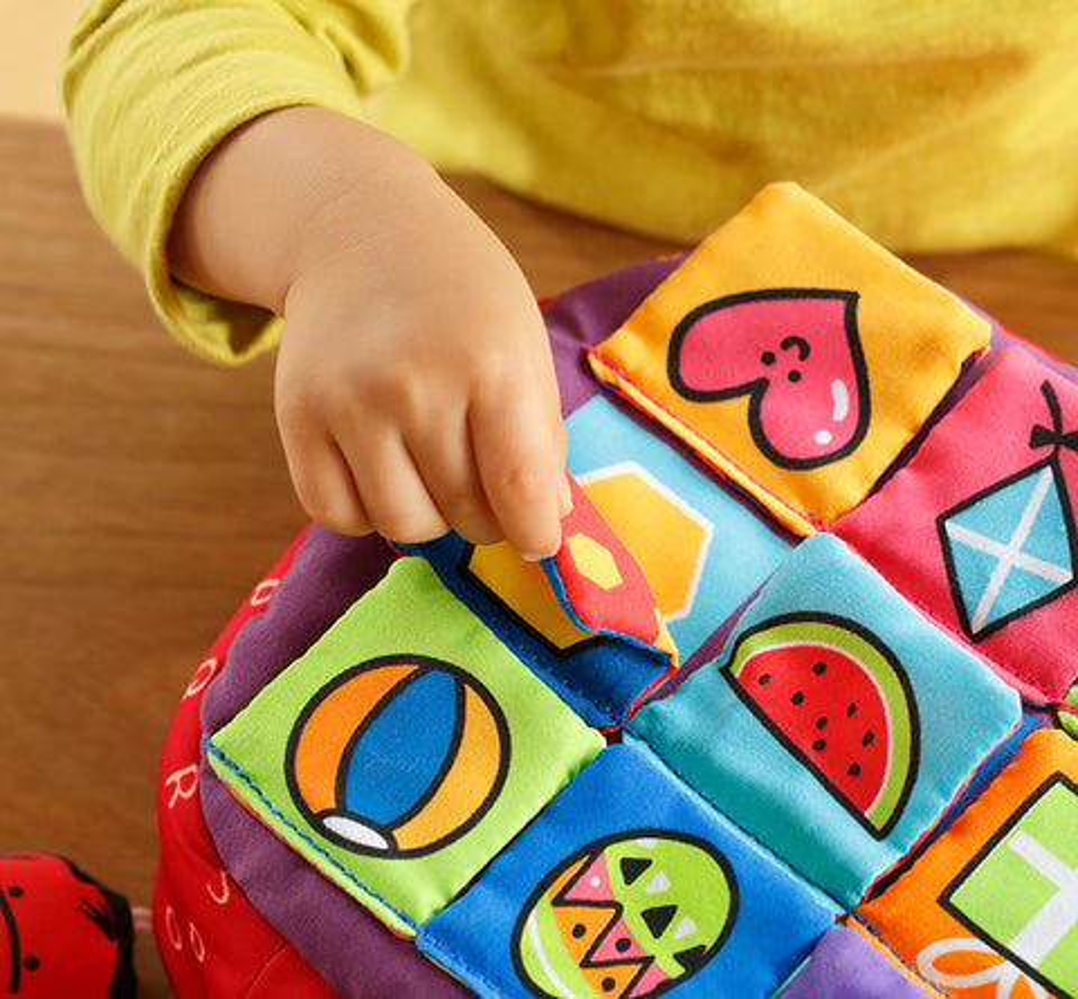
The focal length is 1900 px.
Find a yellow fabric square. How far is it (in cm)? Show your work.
Pixel: (793, 355)
Endpoints: (605, 342), (978, 351)
Apparent size = sqrt((978 - 605)^2 + (351 - 342)^2) = 373 px
Physical size: about 8.0 cm
Distance = focal length * physical size / apparent size = 1900 * 8.0 / 373 = 40.8 cm
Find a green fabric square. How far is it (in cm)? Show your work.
Pixel: (400, 748)
Endpoints: (248, 802), (553, 694)
Apparent size = sqrt((553 - 248)^2 + (802 - 694)^2) = 324 px
Physical size: about 6.2 cm
Distance = focal length * physical size / apparent size = 1900 * 6.2 / 324 = 36.4 cm
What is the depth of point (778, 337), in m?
0.409
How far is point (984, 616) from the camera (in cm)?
37.4
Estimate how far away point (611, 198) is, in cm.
51.9
